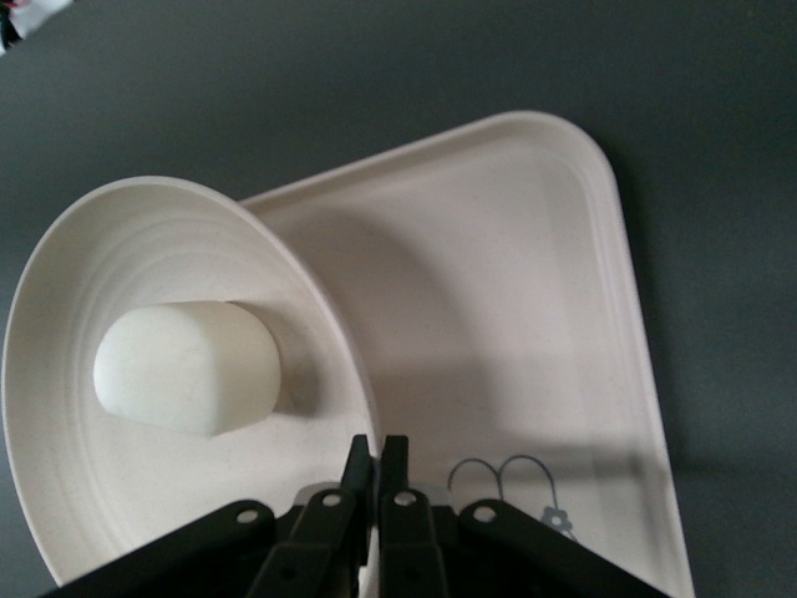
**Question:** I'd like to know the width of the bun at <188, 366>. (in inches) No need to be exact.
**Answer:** Close to 2 inches.

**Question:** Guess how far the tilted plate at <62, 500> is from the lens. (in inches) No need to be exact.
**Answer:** The depth is 9 inches.

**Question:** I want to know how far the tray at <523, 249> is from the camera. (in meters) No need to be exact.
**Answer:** Looks like 0.18 meters.

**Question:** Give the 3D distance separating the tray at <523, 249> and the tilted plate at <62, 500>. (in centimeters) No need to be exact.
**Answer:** 24 centimeters

